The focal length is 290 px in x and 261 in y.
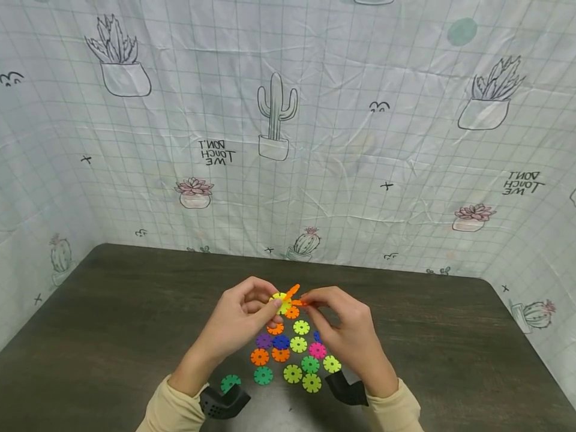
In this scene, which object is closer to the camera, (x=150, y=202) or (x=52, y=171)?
(x=52, y=171)

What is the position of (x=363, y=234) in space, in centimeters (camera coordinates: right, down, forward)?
(17.3, 4.6, 66.9)

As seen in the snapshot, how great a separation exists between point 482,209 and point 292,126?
447mm

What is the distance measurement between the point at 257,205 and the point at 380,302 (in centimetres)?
36.7

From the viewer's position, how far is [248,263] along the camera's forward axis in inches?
28.35

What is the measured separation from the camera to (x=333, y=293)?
1.234 ft

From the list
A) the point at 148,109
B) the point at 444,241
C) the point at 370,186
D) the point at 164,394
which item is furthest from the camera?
the point at 444,241

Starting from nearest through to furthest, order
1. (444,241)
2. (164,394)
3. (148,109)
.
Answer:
1. (164,394)
2. (148,109)
3. (444,241)

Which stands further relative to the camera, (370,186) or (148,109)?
(370,186)

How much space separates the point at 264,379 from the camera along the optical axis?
49.4cm

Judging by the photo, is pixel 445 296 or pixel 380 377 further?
pixel 445 296

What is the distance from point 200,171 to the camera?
1.960 feet

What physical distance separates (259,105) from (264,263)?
1.349ft

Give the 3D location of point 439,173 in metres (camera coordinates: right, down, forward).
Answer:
(0.295, -0.093, 0.564)

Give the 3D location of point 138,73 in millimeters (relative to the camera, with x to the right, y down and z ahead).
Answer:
(-245, -257, 472)

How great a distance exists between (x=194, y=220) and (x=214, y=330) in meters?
0.370

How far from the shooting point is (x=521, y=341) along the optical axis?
602 mm

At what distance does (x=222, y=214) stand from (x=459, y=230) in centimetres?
53.9

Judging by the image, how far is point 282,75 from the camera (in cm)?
46.4

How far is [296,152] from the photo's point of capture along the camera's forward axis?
1.803 ft

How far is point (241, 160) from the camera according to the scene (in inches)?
22.85

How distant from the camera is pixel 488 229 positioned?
648mm

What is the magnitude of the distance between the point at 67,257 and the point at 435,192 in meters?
0.797
